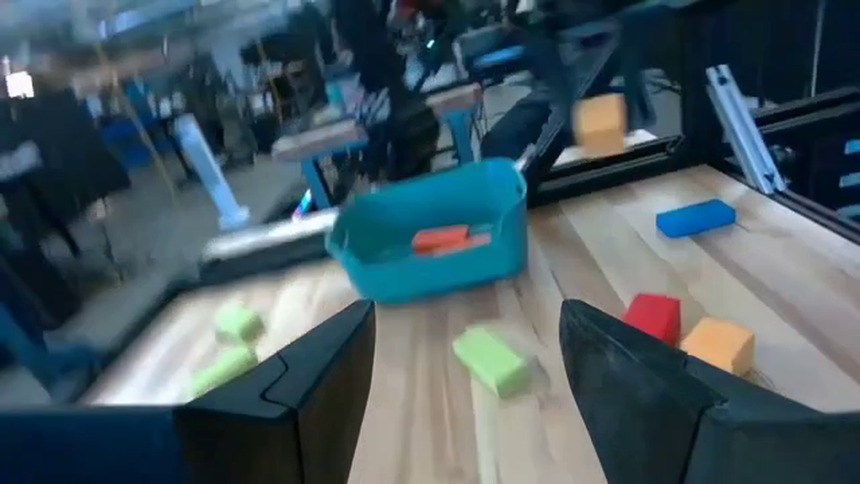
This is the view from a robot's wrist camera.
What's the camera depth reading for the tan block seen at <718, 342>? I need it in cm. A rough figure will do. I'd say 26 cm.
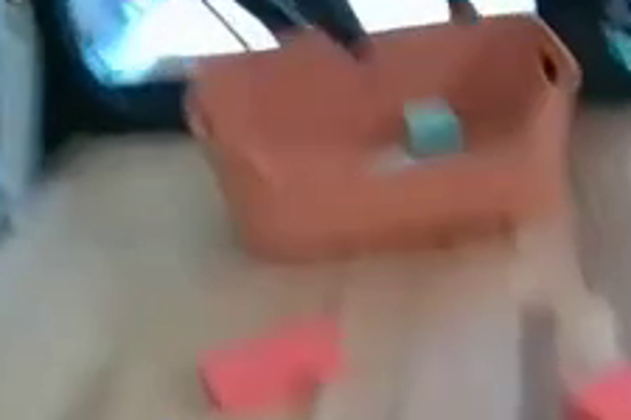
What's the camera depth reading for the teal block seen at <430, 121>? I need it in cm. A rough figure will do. I'd say 55 cm.
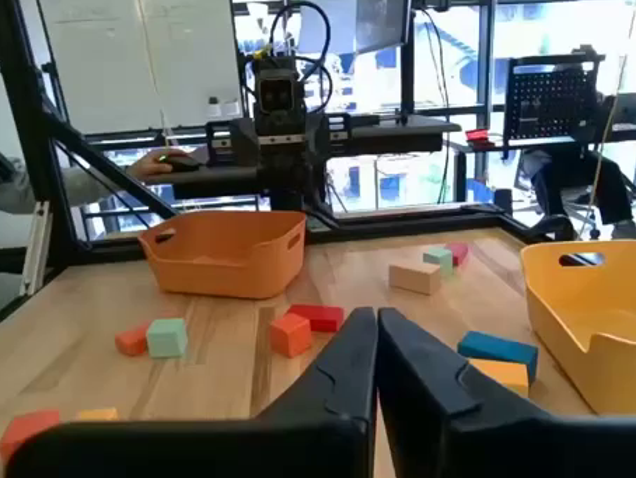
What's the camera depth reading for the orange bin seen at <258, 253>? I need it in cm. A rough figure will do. I'd say 54 cm.
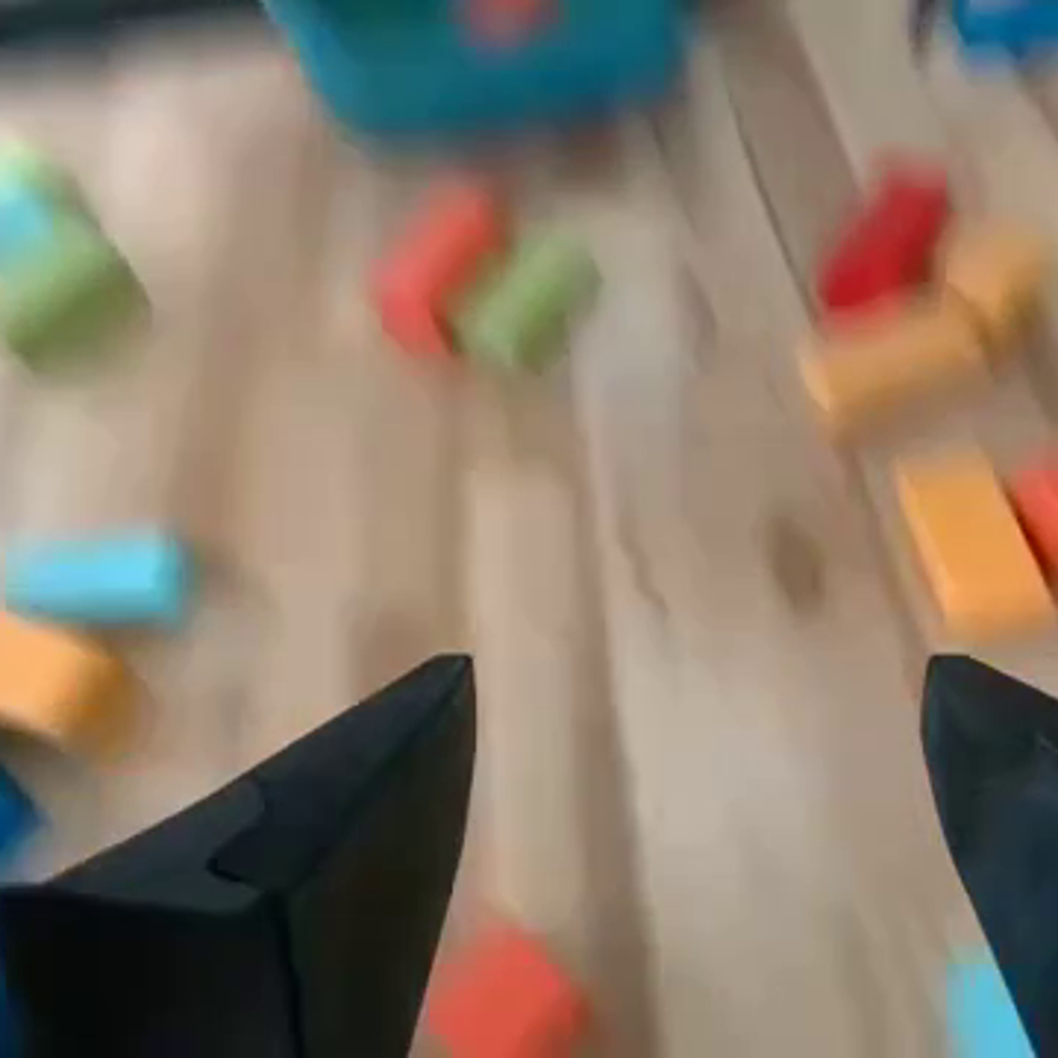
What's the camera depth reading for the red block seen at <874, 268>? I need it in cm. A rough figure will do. I'd say 34 cm.
